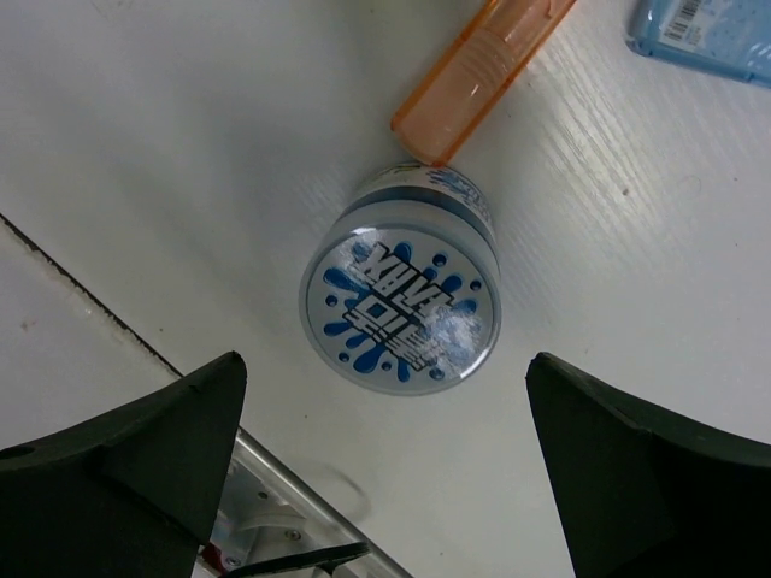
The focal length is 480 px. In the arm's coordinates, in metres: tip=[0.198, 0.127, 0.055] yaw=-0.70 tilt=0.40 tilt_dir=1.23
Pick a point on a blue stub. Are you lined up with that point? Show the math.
Blue stub: pixel (711, 36)
Spot straight below the gripper: (388, 353)
Error right in the picture ≈ 0.096 m
Error up in the picture ≈ 0.091 m
Picture right, in the arm's axes = (cos(yaw), sin(yaw)) = (cos(-0.70), sin(-0.70)) = (0.765, -0.644)
Picture up, in the arm's axes = (-sin(yaw), cos(yaw)) = (0.644, 0.765)
Move = error right × picture right + error up × picture up = 0.096 × (0.765, -0.644) + 0.091 × (0.644, 0.765) = (0.132, 0.008) m
Target = tip + move = (0.198, 0.127) + (0.132, 0.008) = (0.330, 0.135) m
Distance to move = √(0.132² + 0.008²) = 0.132 m
Lined up (within 0.02 m)? 0.132 ≥ 0.02, so no
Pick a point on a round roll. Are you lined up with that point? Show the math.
Round roll: pixel (400, 302)
Spot straight below the gripper: (388, 353)
Error right in the picture ≈ 0.004 m
Error up in the picture ≈ 0.019 m
Picture right, in the arm's axes = (cos(yaw), sin(yaw)) = (cos(-0.70), sin(-0.70)) = (0.765, -0.644)
Picture up, in the arm's axes = (-sin(yaw), cos(yaw)) = (0.644, 0.765)
Move = error right × picture right + error up × picture up = 0.004 × (0.765, -0.644) + 0.019 × (0.644, 0.765) = (0.015, 0.012) m
Target = tip + move = (0.198, 0.127) + (0.015, 0.012) = (0.213, 0.139) m
Distance to move = √(0.015² + 0.012²) = 0.019 m
Lined up (within 0.02 m)? 0.019 < 0.02, so yes
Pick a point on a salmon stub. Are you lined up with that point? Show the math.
Salmon stub: pixel (482, 72)
Spot straight below the gripper: (388, 353)
Error right in the picture ≈ 0.025 m
Error up in the picture ≈ 0.081 m
Picture right, in the arm's axes = (cos(yaw), sin(yaw)) = (cos(-0.70), sin(-0.70)) = (0.765, -0.644)
Picture up, in the arm's axes = (-sin(yaw), cos(yaw)) = (0.644, 0.765)
Move = error right × picture right + error up × picture up = 0.025 × (0.765, -0.644) + 0.081 × (0.644, 0.765) = (0.071, 0.046) m
Target = tip + move = (0.198, 0.127) + (0.071, 0.046) = (0.269, 0.173) m
Distance to move = √(0.071² + 0.046²) = 0.085 m
Lined up (within 0.02 m)? 0.085 ≥ 0.02, so no
